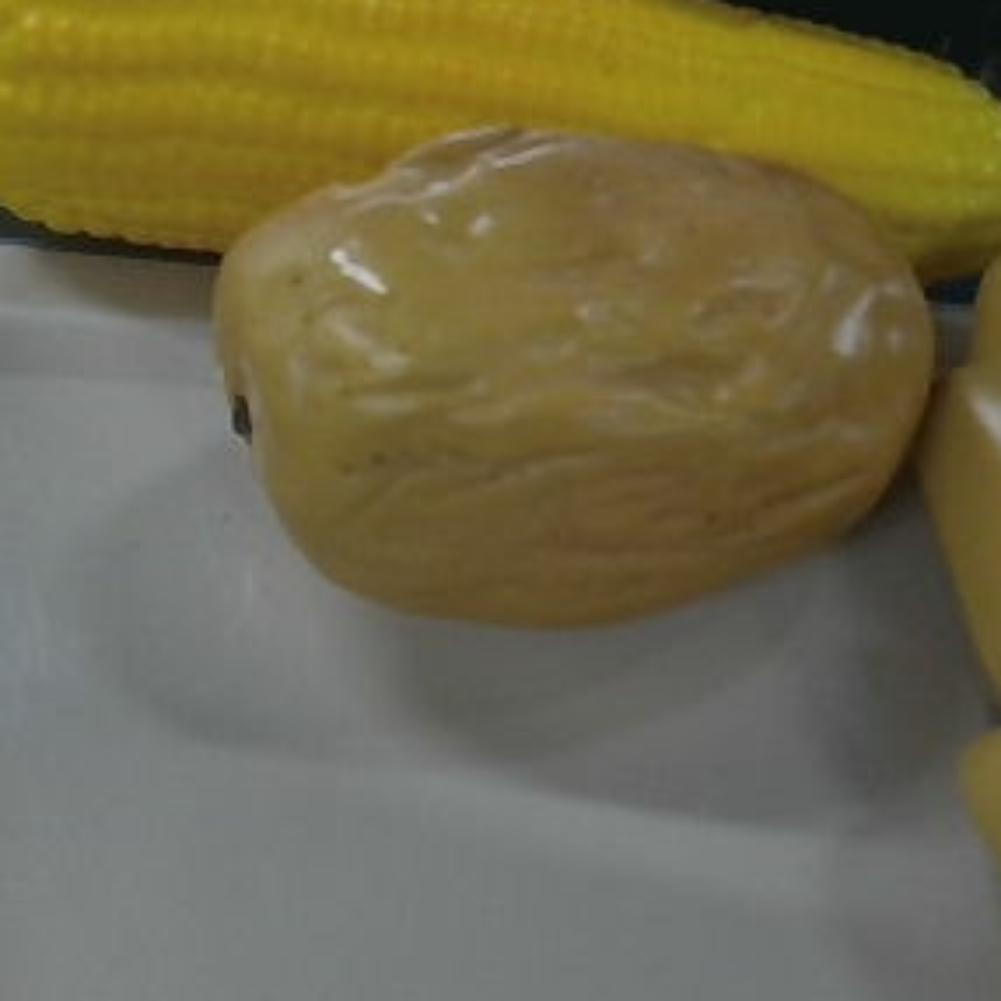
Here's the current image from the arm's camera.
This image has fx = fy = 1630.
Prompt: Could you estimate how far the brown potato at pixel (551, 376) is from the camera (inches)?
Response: 7.4 inches.

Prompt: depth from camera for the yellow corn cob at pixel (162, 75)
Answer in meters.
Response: 0.225 meters.

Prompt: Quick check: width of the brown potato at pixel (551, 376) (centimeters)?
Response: 6.2 centimeters.

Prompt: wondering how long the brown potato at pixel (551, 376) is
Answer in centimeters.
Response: 8.8 centimeters.

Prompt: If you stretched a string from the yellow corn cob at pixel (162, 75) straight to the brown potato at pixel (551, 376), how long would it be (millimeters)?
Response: 79 millimeters.

